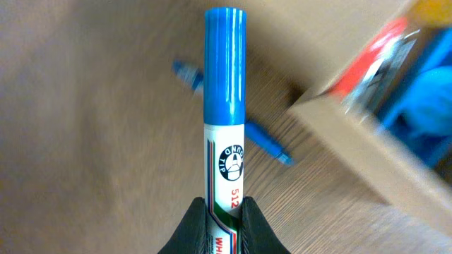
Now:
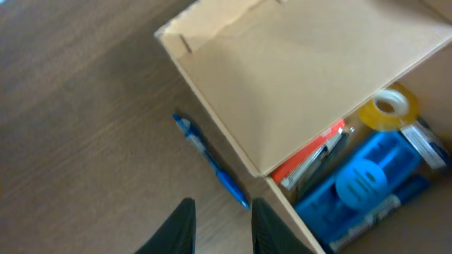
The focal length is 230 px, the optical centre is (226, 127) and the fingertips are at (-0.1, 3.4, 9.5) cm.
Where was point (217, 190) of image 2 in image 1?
[247, 148]
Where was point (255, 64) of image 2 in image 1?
out of view
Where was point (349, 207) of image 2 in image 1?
[433, 134]
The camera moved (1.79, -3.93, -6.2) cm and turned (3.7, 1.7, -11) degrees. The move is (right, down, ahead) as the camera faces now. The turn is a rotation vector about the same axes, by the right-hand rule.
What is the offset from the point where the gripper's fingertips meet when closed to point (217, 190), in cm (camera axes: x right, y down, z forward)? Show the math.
Match in image 1: (247, 148)
Lens distortion: small
Without the rotation = (247, 148) rotated by (-3.7, -1.7, 11) degrees = (234, 166)
Disparity in y = 166 - 190 = -24 px
Pixels from centre = 166 - 127 = 39 px
Depth = (focal length * move down - pixels from centre * move ahead) / disparity = (230 * (-3.93) - 39 * (-6.2)) / (-24) = (-903.9 - (-241.8)) / (-24) = -662.1 / (-24) = 27.6 cm
Right of the camera = (x - centre x) * depth / focal length = (217 - 226) * 27.6 / 230 = -1.1 cm
Down from the camera = (y - centre y) * depth / focal length = (190 - 127) * 27.6 / 230 = 7.6 cm
Offset = (right, down, depth) - fingertips = (-1.1, 7.6, 27.6) - (-0.1, 3.4, 9.5) = (-1.0, 4.2, 18.1) cm
Would closing now pinch that exact spot? no
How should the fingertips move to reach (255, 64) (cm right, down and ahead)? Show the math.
Match in image 1: out of view, so can't triangulate
Depth ≈ 20.2 cm
Right of the camera = (x - centre x) * depth / focal length = (255 - 226) * 20.2 / 230 = 2.5 cm
Down from the camera = (y - centre y) * depth / focal length = (64 - 127) * 20.2 / 230 = -5.5 cm
Offset = (right, down, depth) - fingertips = (2.5, -5.5, 20.2) - (-0.1, 3.4, 9.5) = (2.6, -8.9, 10.7) cm
Would closing now pinch that exact spot? no
